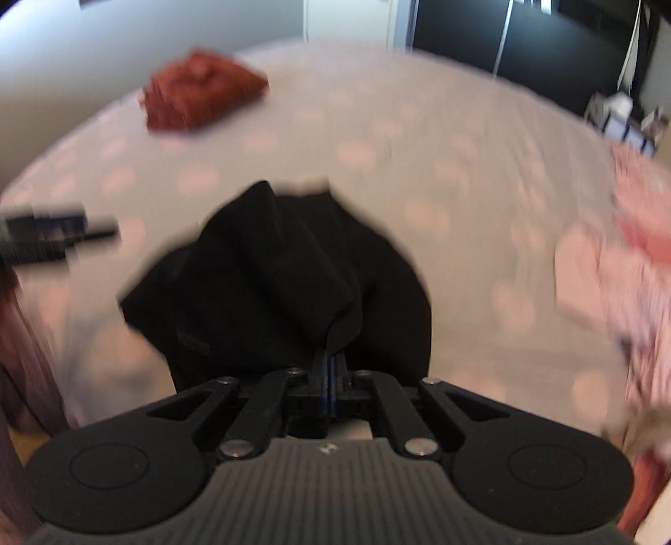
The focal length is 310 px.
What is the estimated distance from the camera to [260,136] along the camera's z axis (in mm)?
568

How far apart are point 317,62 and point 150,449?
1.236 m

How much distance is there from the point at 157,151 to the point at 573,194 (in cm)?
92.7

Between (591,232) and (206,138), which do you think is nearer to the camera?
(591,232)

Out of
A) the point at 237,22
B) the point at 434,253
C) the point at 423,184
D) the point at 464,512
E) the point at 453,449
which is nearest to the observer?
the point at 464,512

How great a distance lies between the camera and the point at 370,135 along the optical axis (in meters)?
0.593

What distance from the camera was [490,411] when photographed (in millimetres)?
69

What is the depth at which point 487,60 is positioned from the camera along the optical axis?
164.8 cm

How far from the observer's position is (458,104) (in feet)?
2.550

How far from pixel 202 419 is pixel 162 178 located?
1.776 feet

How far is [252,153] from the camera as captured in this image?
529mm

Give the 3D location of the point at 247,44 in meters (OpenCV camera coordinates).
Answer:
(-0.618, -1.814, 1.817)

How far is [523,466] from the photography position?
0.146 ft

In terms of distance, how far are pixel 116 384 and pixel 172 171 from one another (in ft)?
1.266

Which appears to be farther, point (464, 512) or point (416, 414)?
point (416, 414)

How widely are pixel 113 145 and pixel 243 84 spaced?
348mm

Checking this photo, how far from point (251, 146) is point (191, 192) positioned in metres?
0.160

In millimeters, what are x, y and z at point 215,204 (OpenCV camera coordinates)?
(-171, -117, 441)

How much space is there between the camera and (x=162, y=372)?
0.959 ft

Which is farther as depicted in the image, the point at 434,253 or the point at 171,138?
the point at 171,138

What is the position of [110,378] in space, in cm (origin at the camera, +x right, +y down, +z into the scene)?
(-24.9, 10.9, 28.2)

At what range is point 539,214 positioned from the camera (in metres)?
0.481

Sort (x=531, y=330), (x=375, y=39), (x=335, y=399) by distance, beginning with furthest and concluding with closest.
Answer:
(x=375, y=39) > (x=531, y=330) > (x=335, y=399)
